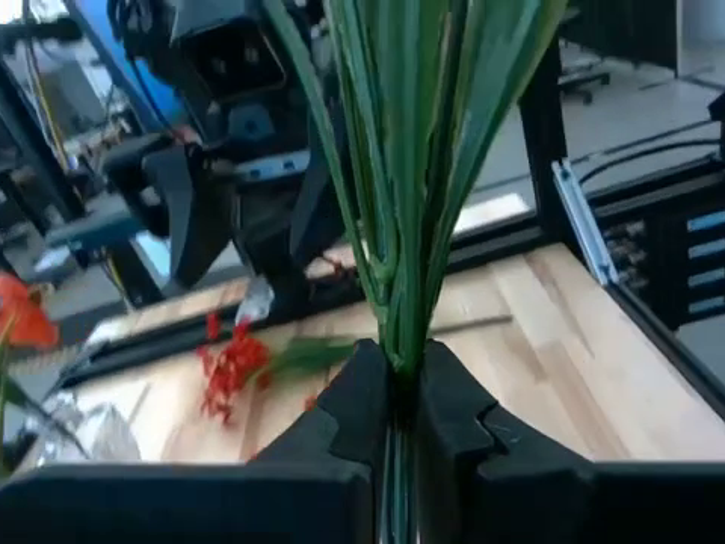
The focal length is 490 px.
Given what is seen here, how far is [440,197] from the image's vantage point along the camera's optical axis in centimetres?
9.4

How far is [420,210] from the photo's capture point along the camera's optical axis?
9.3cm

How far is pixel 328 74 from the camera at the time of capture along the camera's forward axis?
261mm

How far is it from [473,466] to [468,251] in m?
0.62

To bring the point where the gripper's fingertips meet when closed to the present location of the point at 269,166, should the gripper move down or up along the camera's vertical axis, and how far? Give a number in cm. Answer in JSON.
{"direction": "up", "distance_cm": 7.6}

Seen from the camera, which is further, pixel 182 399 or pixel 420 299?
pixel 182 399

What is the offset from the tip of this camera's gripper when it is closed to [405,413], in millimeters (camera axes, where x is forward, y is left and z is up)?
(-19, -2, -6)

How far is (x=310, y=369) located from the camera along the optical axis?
57.0cm

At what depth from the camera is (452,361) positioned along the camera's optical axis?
0.305 ft

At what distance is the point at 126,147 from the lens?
0.871ft

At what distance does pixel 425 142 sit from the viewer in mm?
90

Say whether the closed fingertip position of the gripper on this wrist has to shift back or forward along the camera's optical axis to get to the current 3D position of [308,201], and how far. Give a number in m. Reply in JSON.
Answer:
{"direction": "forward", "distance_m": 0.099}

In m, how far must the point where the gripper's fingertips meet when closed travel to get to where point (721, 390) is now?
0.39

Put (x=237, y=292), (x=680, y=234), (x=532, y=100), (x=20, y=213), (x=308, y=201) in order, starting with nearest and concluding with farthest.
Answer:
(x=308, y=201), (x=532, y=100), (x=680, y=234), (x=237, y=292), (x=20, y=213)

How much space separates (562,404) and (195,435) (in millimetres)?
380

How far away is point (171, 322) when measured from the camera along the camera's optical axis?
76.0cm

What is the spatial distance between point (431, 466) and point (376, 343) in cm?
3.4

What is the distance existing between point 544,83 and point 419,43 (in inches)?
21.02

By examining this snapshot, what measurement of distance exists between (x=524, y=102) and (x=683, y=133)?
110.90 inches

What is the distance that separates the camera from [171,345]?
706 millimetres

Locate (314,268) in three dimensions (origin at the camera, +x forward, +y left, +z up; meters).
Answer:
(0.731, 0.072, 0.005)

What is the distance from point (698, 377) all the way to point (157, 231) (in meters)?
0.43

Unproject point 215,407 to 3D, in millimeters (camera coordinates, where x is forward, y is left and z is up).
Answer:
(524, 161, -147)

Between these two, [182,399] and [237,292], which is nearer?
[182,399]

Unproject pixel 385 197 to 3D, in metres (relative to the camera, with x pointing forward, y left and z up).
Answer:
(0.093, -0.004, 0.014)

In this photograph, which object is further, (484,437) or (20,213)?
(20,213)

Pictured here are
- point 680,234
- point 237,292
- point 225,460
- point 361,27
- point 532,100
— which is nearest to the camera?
point 361,27
